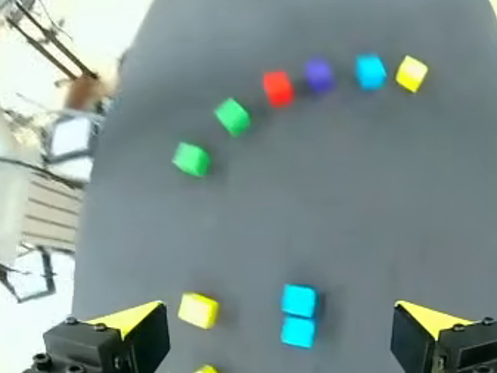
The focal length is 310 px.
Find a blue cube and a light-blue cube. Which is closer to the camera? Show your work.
Blue cube: at (300, 300), depth ≈ 32.9 cm
Light-blue cube: at (372, 74), depth ≈ 38.6 cm
Comparison: 32.9 < 38.6
Closer: blue cube
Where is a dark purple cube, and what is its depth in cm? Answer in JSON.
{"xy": [319, 75], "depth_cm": 38.7}
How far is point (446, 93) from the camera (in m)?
0.397
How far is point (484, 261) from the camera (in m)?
0.342
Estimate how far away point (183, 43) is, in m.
0.454
